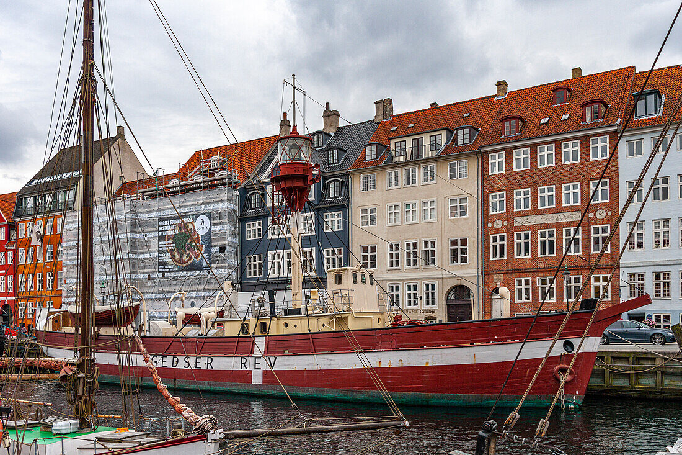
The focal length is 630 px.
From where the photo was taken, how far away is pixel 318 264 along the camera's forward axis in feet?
145

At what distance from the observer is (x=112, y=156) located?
190 ft

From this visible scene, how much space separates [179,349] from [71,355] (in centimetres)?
846

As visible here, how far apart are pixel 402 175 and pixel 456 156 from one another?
12.6 feet

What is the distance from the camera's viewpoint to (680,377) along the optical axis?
23375mm

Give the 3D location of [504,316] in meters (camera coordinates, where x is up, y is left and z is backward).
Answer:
(-3.44, -6.32, -24.41)

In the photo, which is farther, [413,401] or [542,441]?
[413,401]

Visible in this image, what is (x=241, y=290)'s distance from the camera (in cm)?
4722

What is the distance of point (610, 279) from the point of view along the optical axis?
30.1 feet

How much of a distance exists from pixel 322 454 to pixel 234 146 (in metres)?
40.8

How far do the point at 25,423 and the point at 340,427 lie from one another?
19.5 ft

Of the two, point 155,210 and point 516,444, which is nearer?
point 516,444

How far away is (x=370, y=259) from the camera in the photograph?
41.8 m

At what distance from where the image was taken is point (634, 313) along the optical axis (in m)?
33.5

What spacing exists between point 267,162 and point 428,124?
13645mm

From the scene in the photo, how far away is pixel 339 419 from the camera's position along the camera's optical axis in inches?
747

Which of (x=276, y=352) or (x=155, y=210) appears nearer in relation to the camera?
(x=276, y=352)

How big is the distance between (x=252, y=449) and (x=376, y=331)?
771 cm

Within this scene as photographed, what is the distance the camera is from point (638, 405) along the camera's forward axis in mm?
22641

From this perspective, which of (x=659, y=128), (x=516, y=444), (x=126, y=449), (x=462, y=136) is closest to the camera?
(x=126, y=449)

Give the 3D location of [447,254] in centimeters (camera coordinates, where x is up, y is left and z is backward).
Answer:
(-164, -655, -3900)

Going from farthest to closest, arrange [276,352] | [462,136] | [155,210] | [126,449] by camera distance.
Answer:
[155,210]
[462,136]
[276,352]
[126,449]

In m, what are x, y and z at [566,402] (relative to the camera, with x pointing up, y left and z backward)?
(-5.94, -7.68, -21.52)
